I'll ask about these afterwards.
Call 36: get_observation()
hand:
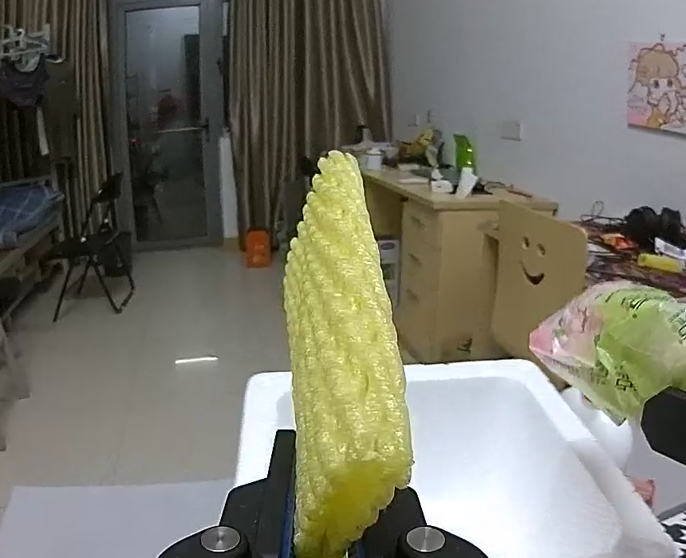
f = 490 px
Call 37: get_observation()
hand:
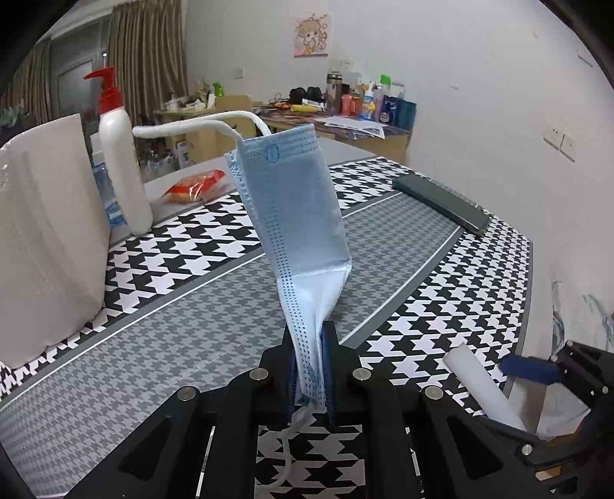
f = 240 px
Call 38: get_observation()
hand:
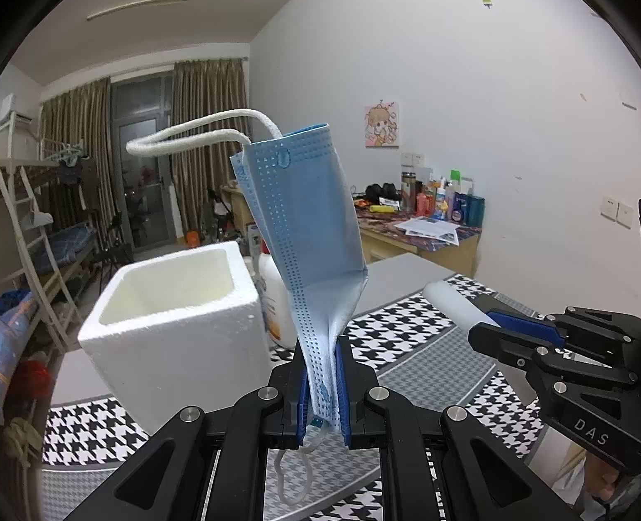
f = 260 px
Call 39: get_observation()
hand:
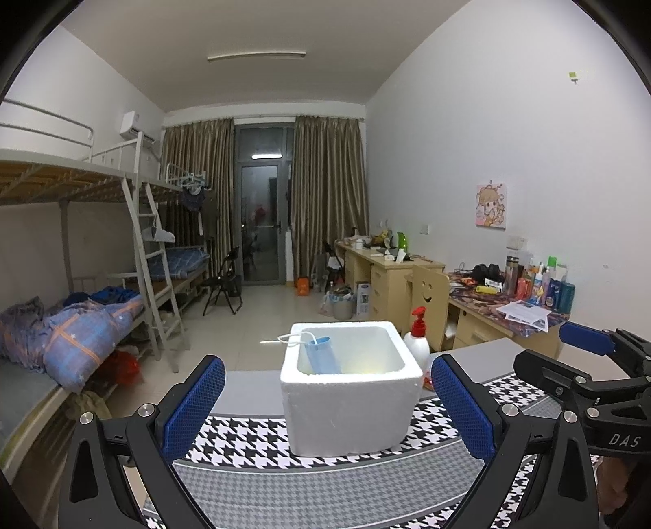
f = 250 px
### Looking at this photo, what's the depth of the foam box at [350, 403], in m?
0.29 m

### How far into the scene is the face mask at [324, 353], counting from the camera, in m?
0.38 m

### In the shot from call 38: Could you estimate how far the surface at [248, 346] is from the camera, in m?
0.21 m

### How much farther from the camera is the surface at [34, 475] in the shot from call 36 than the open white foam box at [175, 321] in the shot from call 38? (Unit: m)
1.12 m

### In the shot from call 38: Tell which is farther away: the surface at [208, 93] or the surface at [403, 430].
the surface at [208, 93]

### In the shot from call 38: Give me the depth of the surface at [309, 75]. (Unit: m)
1.92 m

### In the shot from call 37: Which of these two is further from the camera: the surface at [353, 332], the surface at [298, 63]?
the surface at [298, 63]

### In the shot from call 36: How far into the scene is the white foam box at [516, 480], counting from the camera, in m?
0.27 m

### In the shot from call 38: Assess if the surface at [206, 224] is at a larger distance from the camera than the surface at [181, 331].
yes

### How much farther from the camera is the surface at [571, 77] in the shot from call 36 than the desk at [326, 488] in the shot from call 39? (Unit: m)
1.43 m

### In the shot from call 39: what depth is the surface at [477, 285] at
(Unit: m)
1.30 m

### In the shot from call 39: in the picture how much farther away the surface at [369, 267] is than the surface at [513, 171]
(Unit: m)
1.62 m

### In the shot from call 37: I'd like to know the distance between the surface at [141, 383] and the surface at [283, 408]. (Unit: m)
0.11 m

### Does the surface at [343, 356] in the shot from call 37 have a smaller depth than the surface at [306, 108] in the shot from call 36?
yes

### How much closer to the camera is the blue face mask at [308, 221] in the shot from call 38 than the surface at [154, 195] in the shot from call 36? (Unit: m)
3.48 m

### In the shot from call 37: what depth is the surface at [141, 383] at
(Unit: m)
0.11 m

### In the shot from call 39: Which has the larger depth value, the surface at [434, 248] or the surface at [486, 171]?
the surface at [434, 248]

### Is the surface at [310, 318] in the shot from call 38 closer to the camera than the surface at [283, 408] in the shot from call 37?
no

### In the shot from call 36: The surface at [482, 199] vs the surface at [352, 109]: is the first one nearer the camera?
yes

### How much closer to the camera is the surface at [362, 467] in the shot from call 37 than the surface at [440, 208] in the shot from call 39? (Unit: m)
1.89 m

